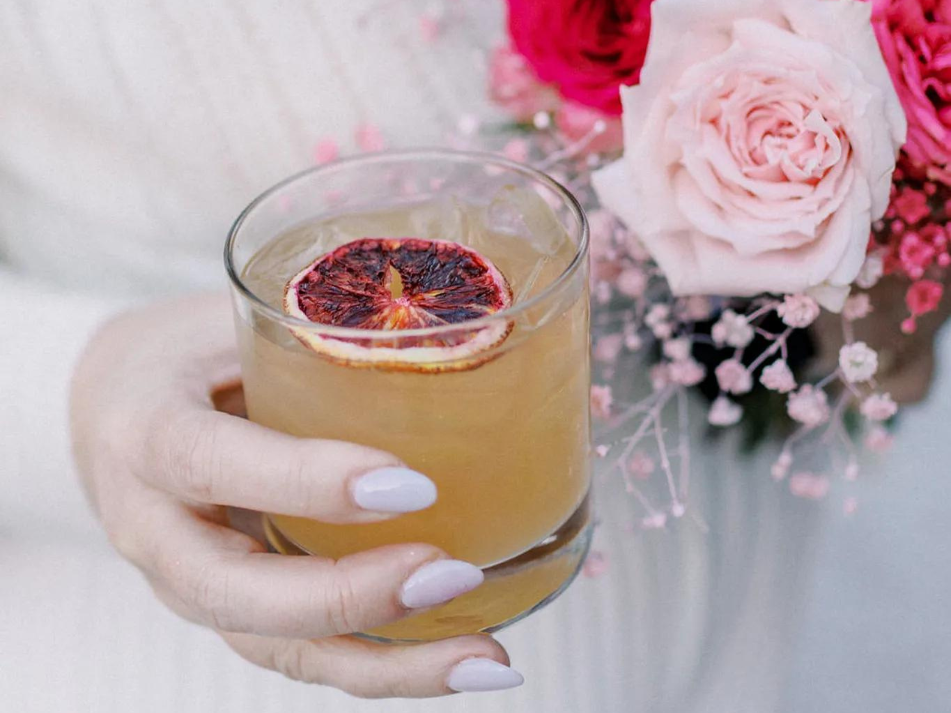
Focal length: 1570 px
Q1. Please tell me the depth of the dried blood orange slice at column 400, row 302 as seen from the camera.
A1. Estimated at 35.0 centimetres.

